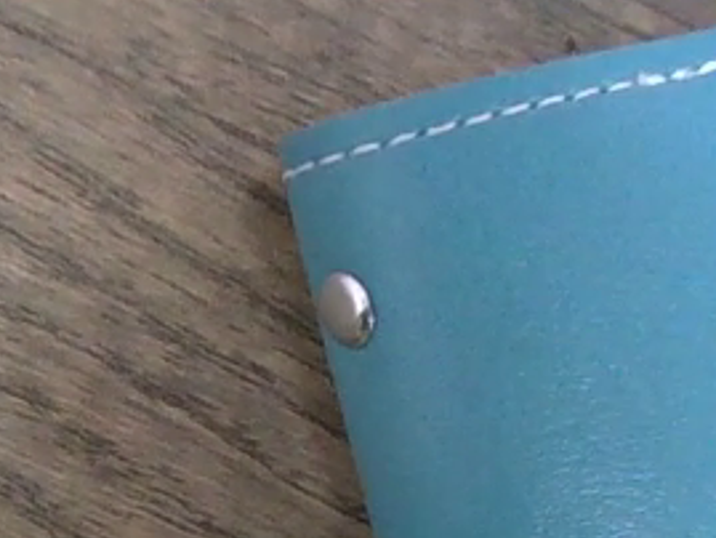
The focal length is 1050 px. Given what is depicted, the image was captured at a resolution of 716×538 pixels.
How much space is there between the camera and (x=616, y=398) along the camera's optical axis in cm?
8.7

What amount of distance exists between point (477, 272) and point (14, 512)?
4.6 centimetres

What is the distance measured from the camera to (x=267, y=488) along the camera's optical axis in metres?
0.098

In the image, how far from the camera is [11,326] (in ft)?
0.304

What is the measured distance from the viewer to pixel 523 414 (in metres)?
0.085

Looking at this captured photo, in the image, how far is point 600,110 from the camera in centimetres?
8.7

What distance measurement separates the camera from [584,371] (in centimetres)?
8.6

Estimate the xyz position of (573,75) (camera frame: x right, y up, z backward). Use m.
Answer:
(0.017, 0.015, -0.087)

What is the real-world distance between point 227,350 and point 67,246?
1.7cm

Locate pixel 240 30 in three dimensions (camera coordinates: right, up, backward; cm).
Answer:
(-1.1, 2.2, -10.2)

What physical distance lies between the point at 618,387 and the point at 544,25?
4.3cm

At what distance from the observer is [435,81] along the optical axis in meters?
0.107

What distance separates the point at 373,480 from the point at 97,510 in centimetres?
2.6

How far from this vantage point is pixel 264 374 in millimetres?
99

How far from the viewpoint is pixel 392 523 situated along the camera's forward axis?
0.292ft

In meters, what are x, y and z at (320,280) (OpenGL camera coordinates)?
(-0.003, -0.001, -0.090)
